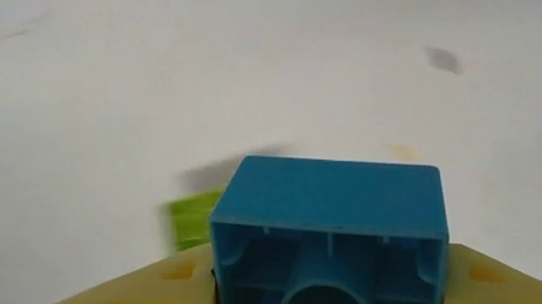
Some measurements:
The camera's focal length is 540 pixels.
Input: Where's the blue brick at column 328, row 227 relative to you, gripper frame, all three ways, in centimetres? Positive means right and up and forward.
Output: 0.0, 2.4, -1.5
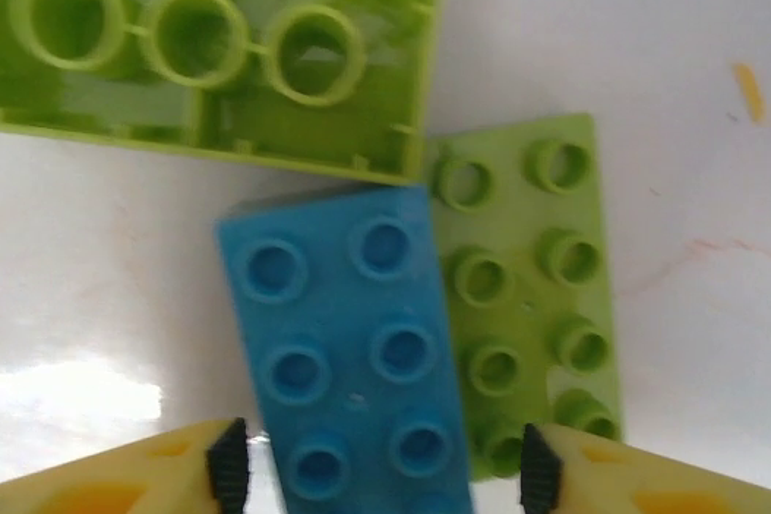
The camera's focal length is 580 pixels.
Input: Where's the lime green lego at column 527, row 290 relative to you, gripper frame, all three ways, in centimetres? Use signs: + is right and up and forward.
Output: 2.4, 2.1, 1.7
